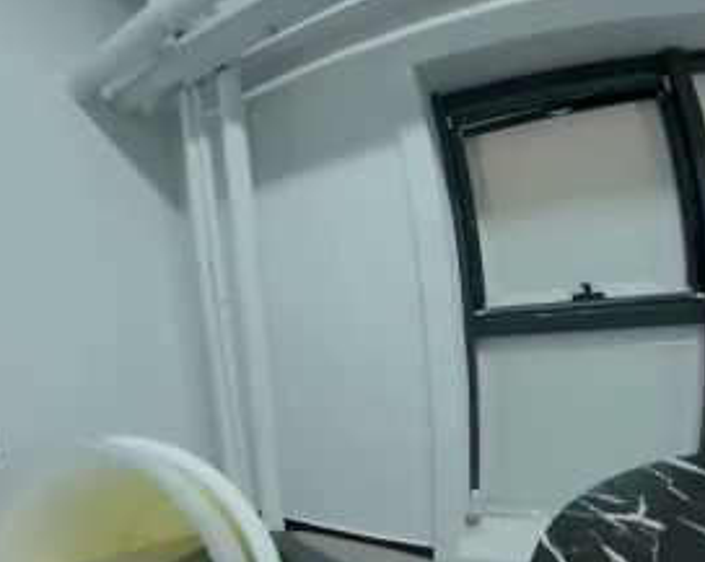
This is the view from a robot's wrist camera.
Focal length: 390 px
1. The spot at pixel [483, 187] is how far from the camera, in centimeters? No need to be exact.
Maybe 155cm.
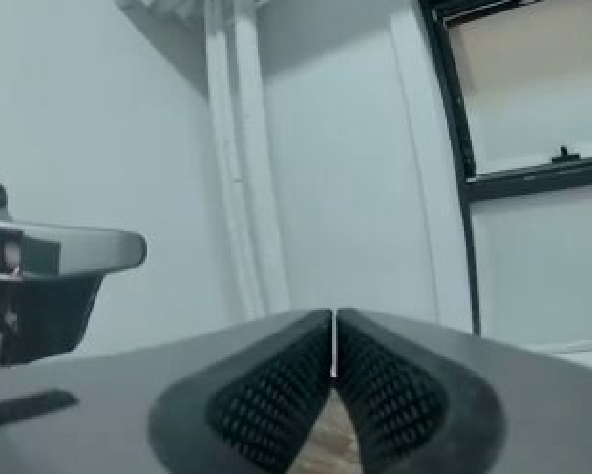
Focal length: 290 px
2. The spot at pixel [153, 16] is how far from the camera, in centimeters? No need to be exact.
Maybe 110cm.
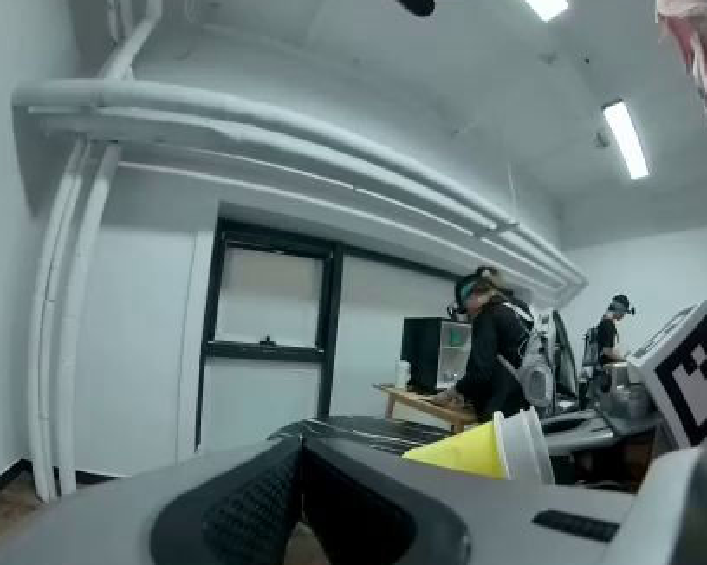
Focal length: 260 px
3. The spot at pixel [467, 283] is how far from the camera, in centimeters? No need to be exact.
Maybe 149cm.
